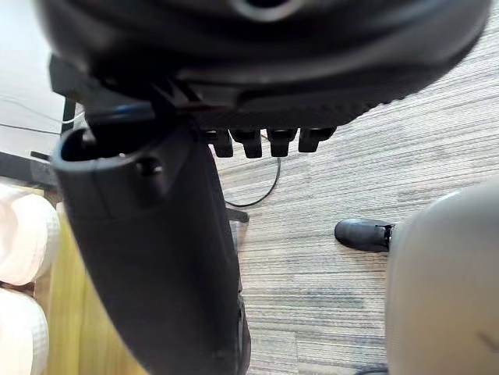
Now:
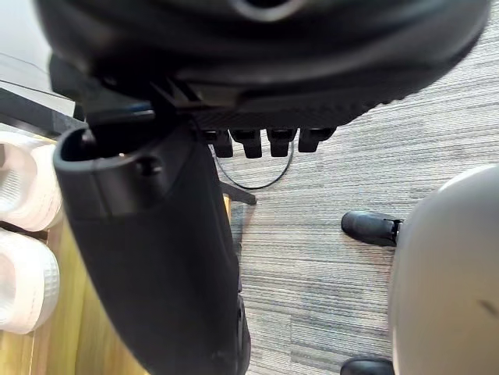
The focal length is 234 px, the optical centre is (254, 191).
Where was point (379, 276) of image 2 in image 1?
[377, 283]
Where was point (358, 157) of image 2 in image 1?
[343, 166]
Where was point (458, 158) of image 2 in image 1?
[439, 159]
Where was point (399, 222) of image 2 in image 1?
[390, 227]
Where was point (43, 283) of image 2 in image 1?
[31, 341]
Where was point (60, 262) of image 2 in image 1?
[49, 312]
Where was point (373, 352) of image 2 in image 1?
[381, 362]
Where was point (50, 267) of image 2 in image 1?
[38, 323]
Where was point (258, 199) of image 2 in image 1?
[250, 216]
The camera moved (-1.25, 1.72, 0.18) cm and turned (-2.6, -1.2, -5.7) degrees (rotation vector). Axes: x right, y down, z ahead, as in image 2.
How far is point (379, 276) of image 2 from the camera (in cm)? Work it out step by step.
In image 1: (377, 283)
Lens distortion: small
Corrected for the turn = (377, 283) rotated by (2.6, 1.2, 5.7) degrees = (372, 284)
Parallax in y = 284 - 276 = 8 px, too small to triangulate
Estimated depth ≈ 49.9 cm
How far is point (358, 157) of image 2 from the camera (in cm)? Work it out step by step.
In image 1: (343, 166)
Lens distortion: small
Corrected for the turn = (343, 166) rotated by (2.6, 1.2, 5.7) degrees = (352, 164)
Parallax in y = 164 - 157 = 7 px, too small to triangulate
Estimated depth ≈ 55.9 cm
